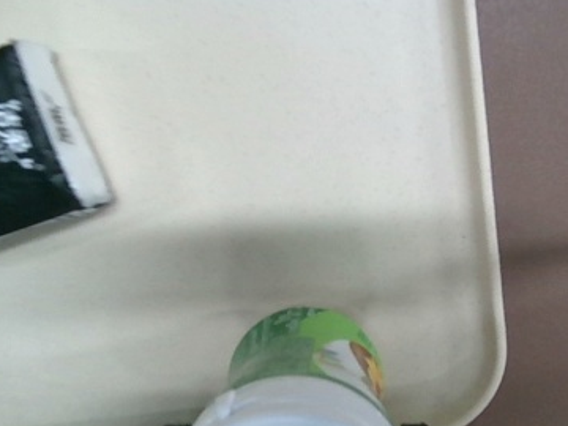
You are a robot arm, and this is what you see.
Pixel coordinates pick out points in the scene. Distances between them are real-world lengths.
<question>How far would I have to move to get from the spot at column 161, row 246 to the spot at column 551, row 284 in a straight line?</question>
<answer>I'd say 5.5 inches.</answer>
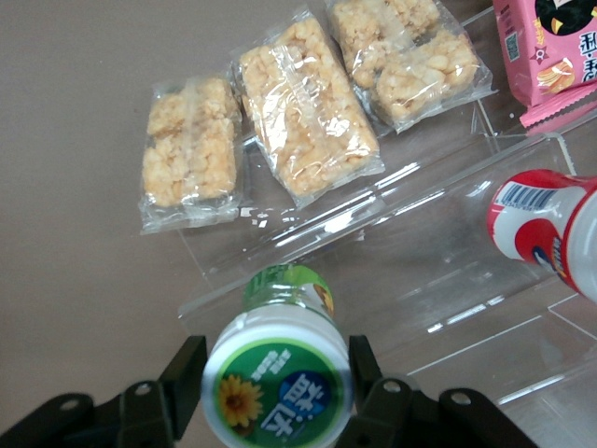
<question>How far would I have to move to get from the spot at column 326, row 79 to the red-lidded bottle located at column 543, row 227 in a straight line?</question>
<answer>I'd say 5.9 inches.</answer>
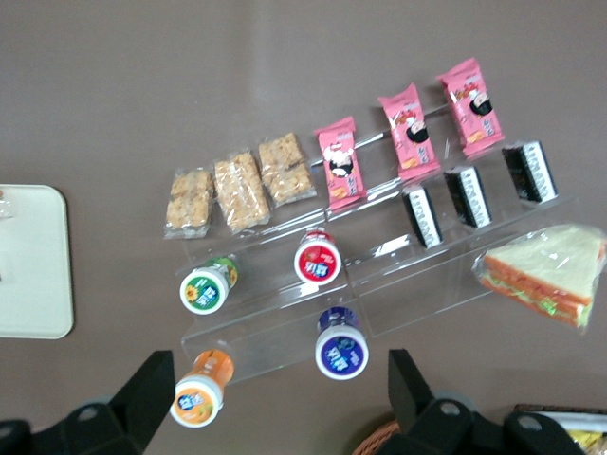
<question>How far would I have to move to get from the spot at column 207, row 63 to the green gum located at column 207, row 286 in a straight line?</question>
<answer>I'd say 14.1 inches.</answer>
